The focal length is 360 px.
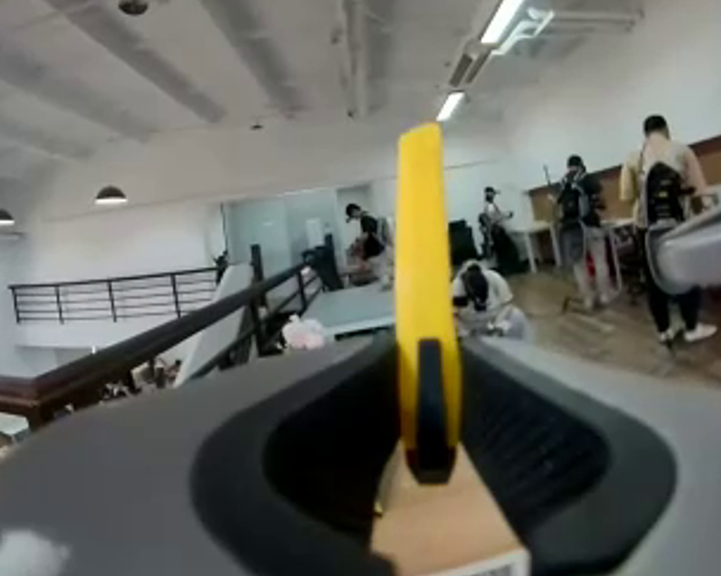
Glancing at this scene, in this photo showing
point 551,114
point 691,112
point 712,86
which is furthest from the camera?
point 551,114

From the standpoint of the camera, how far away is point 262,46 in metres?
3.575

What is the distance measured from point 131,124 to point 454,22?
17.622 ft

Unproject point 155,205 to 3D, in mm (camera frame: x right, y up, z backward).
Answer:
(-3614, 1238, -5917)

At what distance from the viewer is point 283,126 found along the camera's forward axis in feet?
18.752

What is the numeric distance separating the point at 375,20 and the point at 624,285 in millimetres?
4138

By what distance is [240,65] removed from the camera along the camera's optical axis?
158.41 inches

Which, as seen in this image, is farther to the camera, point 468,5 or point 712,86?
point 468,5

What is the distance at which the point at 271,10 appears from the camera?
2850 millimetres

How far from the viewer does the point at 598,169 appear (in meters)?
3.675

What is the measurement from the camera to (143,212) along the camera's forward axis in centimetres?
594.7

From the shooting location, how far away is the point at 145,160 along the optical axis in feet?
18.854

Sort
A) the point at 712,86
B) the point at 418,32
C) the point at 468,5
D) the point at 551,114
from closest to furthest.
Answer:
1. the point at 712,86
2. the point at 468,5
3. the point at 418,32
4. the point at 551,114

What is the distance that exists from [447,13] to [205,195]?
4823 millimetres

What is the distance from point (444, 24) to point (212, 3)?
2.515 m

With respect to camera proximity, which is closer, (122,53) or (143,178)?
(122,53)

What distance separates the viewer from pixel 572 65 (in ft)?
11.034

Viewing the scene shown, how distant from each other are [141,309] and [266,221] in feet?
9.378

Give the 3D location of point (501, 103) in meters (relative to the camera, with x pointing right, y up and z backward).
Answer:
(2.338, 2.984, -5.068)

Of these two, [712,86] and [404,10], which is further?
[404,10]

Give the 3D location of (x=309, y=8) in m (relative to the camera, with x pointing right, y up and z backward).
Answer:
(-0.618, 2.701, -2.842)

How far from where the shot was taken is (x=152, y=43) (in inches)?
129.03

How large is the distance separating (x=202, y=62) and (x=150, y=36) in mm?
826
